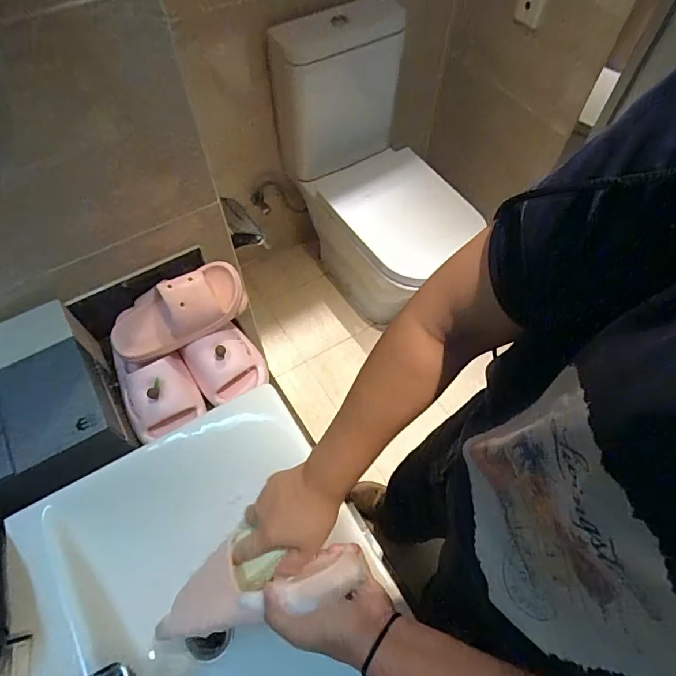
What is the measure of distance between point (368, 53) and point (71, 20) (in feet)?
2.849

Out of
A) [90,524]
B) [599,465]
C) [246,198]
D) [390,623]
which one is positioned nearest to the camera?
[599,465]

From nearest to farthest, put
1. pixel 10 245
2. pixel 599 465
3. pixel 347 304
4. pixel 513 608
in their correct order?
pixel 599 465
pixel 513 608
pixel 10 245
pixel 347 304

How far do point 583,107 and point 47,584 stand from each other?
1495 millimetres

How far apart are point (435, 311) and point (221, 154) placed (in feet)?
3.804

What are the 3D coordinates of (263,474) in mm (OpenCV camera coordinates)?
(-104, 193, 615)

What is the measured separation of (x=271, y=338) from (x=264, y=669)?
3.587ft

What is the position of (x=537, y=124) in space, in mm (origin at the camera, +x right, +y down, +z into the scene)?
(541, -575, 1242)

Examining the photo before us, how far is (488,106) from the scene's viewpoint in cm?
120.7

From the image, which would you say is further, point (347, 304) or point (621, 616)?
point (347, 304)

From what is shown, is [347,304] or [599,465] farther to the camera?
[347,304]

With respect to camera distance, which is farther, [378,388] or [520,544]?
[378,388]

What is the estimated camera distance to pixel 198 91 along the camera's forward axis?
1.172 metres

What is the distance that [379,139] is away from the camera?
1.557 metres

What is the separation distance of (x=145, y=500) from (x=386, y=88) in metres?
1.308

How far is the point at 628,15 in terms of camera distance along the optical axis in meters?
1.053

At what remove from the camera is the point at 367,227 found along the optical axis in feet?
3.872

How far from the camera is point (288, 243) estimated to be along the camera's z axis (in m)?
1.585

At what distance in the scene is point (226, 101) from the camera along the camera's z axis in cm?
116.3

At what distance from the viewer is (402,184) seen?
1291mm

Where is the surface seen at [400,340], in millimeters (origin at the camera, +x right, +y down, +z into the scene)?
(54, 3, 388)

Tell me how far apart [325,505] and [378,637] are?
125mm

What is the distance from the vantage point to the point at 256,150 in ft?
4.416
